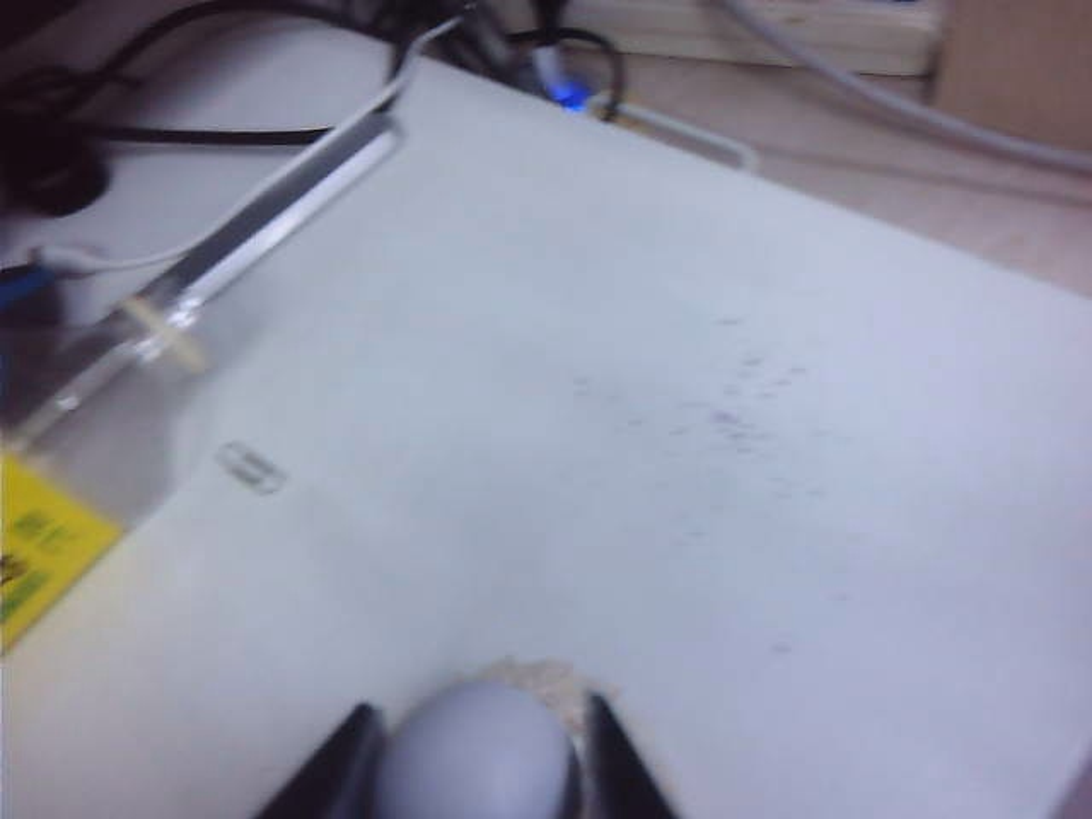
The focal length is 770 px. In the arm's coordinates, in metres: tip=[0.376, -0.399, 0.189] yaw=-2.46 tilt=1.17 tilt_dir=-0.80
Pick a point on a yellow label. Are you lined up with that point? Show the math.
Yellow label: pixel (55, 536)
Going straight down, the gripper lands at: (485, 722)
Error right in the picture ~ -0.145 m
Error up in the picture ~ 0.072 m
Picture right, in the arm's axes = (cos(yaw), sin(yaw)) = (cos(-2.46), sin(-2.46)) = (-0.777, -0.630)
Picture up, in the arm's axes = (-sin(yaw), cos(yaw)) = (0.630, -0.777)
Move = error right * picture right + error up * picture up = -0.145 * (-0.777, -0.630) + 0.072 * (0.630, -0.777) = (0.158, 0.035) m
Target = tip + move = (0.376, -0.399) + (0.158, 0.035) = (0.534, -0.364) m
Distance to move = sqrt(0.158**2 + 0.035**2) = 0.162 m
Lined up (within 0.02 m)? 0.162 >= 0.02, so no
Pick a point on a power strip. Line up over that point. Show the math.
Power strip: pixel (871, 34)
Going straight down, the gripper lands at: (485, 722)
Error right in the picture ~ 0.135 m
Error up in the picture ~ 0.351 m
Picture right, in the arm's axes = (cos(yaw), sin(yaw)) = (cos(-2.46), sin(-2.46)) = (-0.777, -0.630)
Picture up, in the arm's axes = (-sin(yaw), cos(yaw)) = (0.630, -0.777)
Move = error right * picture right + error up * picture up = 0.135 * (-0.777, -0.630) + 0.351 * (0.630, -0.777) = (0.116, -0.358) m
Target = tip + move = (0.376, -0.399) + (0.116, -0.358) = (0.492, -0.757) m
Distance to move = sqrt(0.116**2 + (-0.358)**2) = 0.376 m
Lined up already (within 0.02 m)? 0.376 >= 0.02, so no
